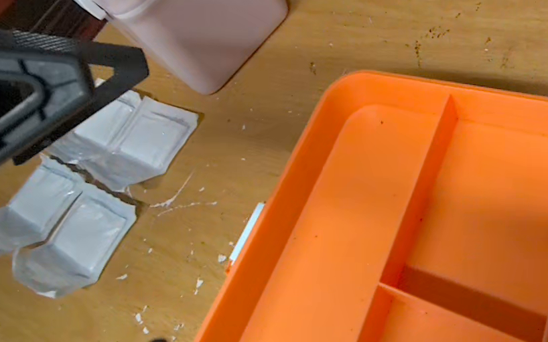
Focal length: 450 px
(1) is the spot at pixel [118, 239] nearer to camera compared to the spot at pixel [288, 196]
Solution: Nope.
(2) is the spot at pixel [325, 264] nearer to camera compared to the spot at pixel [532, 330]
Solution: Nope.
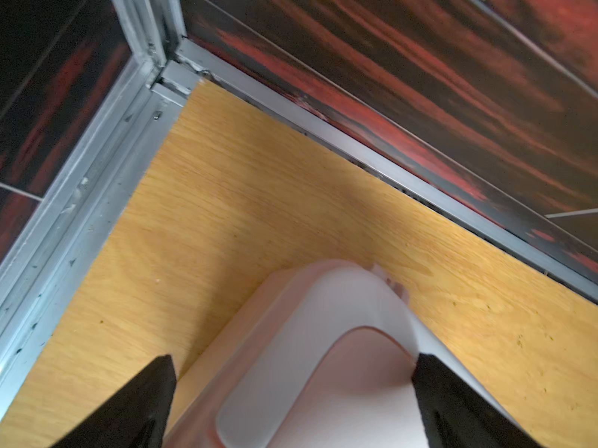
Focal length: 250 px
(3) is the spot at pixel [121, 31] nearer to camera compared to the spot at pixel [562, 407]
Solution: Yep.
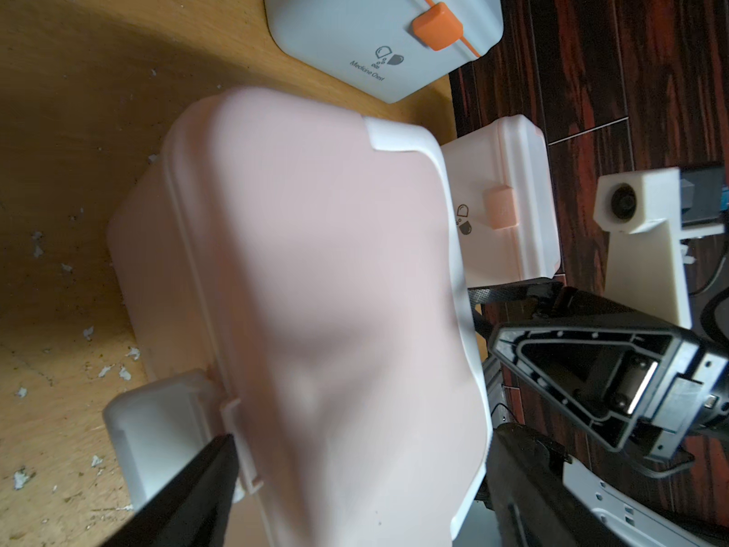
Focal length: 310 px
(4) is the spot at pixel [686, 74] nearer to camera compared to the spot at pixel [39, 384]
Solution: Nope.
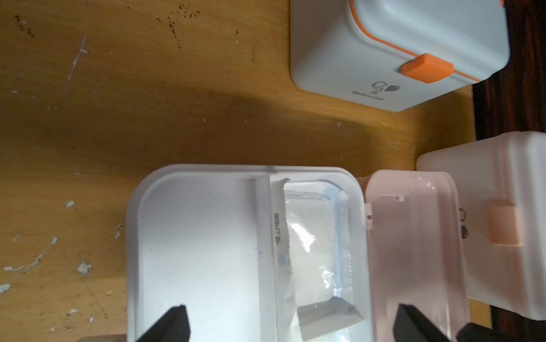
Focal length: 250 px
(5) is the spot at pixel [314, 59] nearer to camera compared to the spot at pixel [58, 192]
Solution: Nope.
